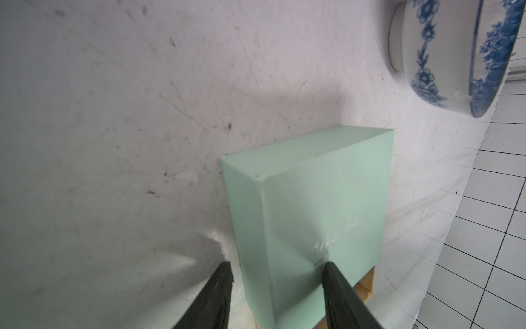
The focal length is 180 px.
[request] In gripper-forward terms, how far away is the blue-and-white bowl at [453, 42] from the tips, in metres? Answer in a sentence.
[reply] Counting only the direction the gripper points, the blue-and-white bowl at [453, 42] is ahead of the jaw tips by 0.048 metres.
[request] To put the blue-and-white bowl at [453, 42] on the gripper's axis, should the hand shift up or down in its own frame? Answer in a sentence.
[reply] To aim directly at the blue-and-white bowl at [453, 42], the end effector must shift, in its own frame, up.
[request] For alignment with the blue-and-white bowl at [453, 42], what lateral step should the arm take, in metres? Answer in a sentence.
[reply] Centering the tool tip on the blue-and-white bowl at [453, 42] calls for a sideways translation of 0.095 metres right.
